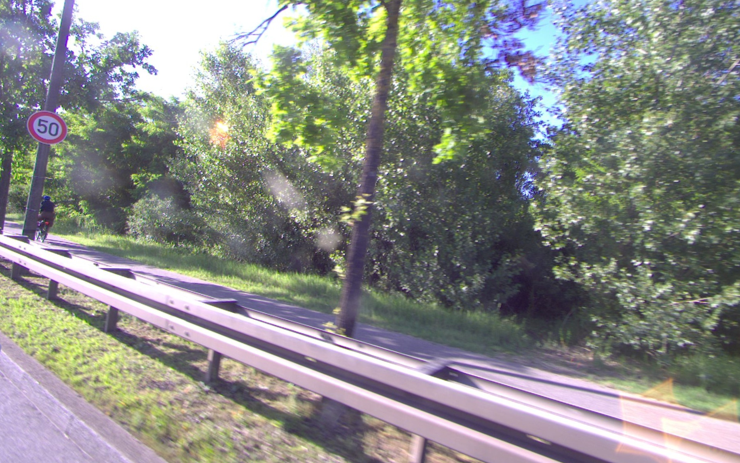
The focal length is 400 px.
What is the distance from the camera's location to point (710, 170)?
6273mm

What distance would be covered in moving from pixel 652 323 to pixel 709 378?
87 cm

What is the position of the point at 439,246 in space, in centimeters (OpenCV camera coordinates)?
(159, 32, 903)

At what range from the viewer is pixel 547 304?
38.8ft

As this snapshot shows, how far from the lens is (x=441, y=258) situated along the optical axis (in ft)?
27.2

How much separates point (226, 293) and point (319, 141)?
5.34m

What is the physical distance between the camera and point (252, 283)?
10273 millimetres

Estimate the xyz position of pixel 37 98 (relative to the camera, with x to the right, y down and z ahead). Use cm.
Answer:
(-822, -314, 1007)

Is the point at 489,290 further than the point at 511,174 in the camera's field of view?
No

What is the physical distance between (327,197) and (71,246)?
1095 centimetres

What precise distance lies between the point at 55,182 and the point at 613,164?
31.4 m

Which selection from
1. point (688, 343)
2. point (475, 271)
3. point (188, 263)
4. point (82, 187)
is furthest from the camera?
point (82, 187)

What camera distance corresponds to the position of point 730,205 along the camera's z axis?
5.51 metres

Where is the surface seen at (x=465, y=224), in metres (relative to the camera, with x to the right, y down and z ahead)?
(2.03, -0.14, 8.43)

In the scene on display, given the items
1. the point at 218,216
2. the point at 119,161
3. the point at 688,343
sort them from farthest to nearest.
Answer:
the point at 119,161, the point at 218,216, the point at 688,343

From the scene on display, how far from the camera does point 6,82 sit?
9.63 metres

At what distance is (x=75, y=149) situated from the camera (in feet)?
84.0

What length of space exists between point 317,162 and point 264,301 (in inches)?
179

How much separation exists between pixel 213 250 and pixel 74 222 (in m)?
15.2

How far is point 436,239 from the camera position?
8.41m

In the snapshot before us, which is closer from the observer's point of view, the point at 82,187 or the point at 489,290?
the point at 489,290

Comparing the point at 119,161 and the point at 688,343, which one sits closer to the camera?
the point at 688,343

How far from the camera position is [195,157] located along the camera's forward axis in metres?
13.8
